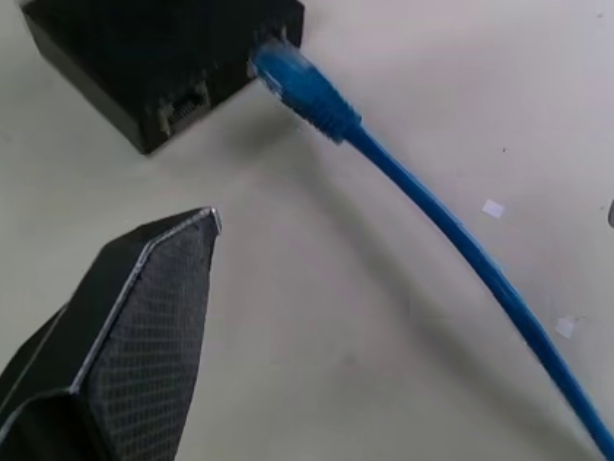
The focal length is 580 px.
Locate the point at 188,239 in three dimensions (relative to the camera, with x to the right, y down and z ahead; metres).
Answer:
(-0.018, 0.001, 0.090)

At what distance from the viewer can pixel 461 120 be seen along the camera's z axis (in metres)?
0.178

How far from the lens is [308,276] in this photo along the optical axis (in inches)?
6.08

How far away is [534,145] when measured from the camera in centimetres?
17.6

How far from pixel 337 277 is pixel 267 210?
2.7cm

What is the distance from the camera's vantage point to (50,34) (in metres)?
0.158

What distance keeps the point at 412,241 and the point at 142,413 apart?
10.4 centimetres

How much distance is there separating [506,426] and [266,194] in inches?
3.46

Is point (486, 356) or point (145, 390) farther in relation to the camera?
point (486, 356)

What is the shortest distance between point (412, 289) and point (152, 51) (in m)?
0.096

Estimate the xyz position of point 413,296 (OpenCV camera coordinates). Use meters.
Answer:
(0.029, 0.018, 0.154)

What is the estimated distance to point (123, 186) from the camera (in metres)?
0.163

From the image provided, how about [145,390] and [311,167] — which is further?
[311,167]

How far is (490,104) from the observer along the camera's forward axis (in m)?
0.182

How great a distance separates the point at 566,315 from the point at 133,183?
124 mm

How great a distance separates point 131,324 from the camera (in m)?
0.070

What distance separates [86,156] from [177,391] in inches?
4.09

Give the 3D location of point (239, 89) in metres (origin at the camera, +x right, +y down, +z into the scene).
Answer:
(-0.020, -0.043, 0.175)

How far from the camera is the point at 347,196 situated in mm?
165

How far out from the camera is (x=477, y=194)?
0.548 feet
